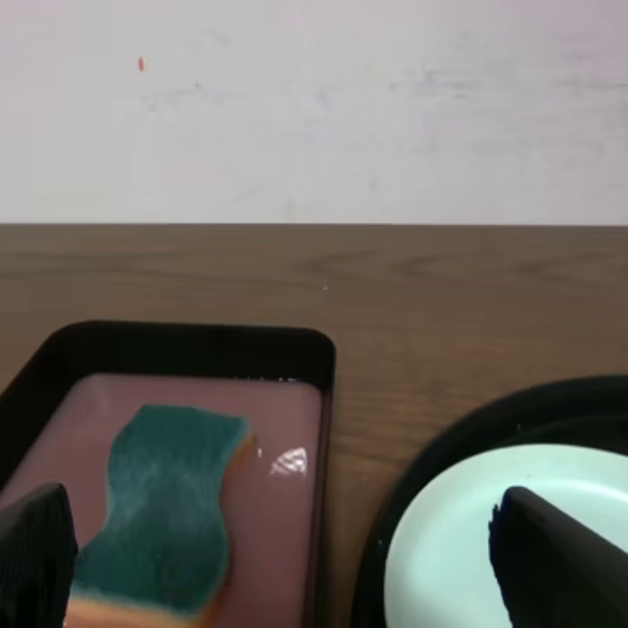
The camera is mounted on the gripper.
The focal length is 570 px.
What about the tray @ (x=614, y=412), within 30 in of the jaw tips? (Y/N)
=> Y.
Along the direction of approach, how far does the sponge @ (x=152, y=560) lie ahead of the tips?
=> 0.097 m.
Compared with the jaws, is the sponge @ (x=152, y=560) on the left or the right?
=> Left.
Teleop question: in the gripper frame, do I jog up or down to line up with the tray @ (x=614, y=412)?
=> Down.
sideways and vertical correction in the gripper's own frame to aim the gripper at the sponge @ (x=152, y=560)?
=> Left: 0.055 m; down: 0.125 m.
